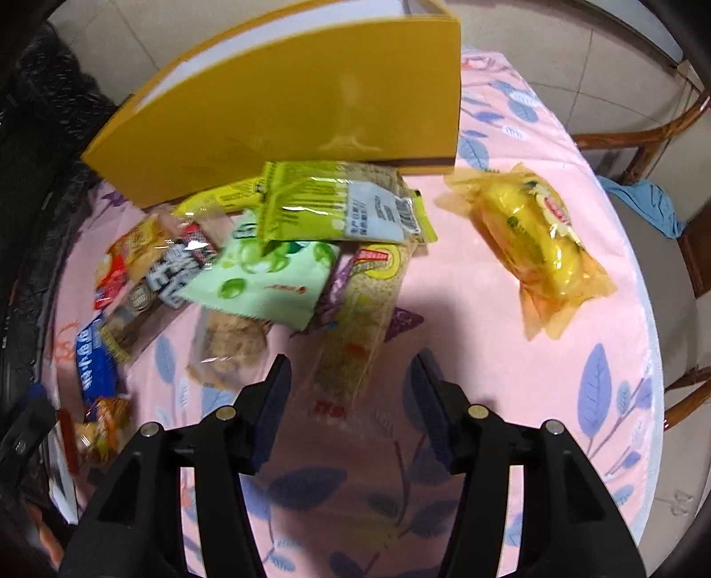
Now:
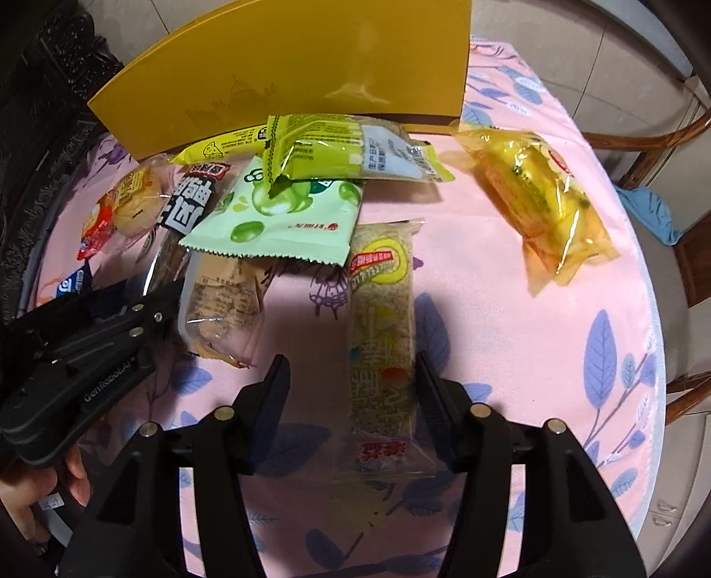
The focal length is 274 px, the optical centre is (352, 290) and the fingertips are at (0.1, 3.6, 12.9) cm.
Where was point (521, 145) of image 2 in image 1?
[517, 191]
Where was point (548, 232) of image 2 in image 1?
[543, 281]
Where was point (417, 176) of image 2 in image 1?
[399, 239]
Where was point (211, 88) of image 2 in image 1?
[204, 144]
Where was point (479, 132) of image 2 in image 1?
[473, 180]
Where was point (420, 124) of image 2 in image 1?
[415, 166]
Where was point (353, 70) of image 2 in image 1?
[342, 122]
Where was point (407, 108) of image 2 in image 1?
[400, 153]
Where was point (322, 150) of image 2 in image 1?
[307, 216]
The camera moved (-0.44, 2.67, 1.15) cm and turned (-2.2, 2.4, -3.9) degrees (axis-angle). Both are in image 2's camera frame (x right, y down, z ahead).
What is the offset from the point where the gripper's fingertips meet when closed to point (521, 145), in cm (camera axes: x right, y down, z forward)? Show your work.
In image 1: (517, 191)
Lens distortion: too large to triangulate
Depth ≈ 11.3 cm
Right of the camera ≈ 9.3 cm
Down from the camera ≈ -8.0 cm
Offset = (right, down, depth) - fingertips = (9.3, -8.0, 11.3) - (0.1, 3.6, 12.9) = (9.2, -11.6, -1.6) cm
Between the fingers? no
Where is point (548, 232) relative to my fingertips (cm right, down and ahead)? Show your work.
In image 1: (543, 281)
Lens distortion: too large to triangulate
Depth ≈ 11.1 cm
Right of the camera ≈ 10.0 cm
Down from the camera ≈ -3.0 cm
Offset = (right, down, depth) - fingertips = (10.0, -3.0, 11.1) - (0.1, 3.6, 12.9) = (9.9, -6.6, -1.8) cm
Between the fingers? no
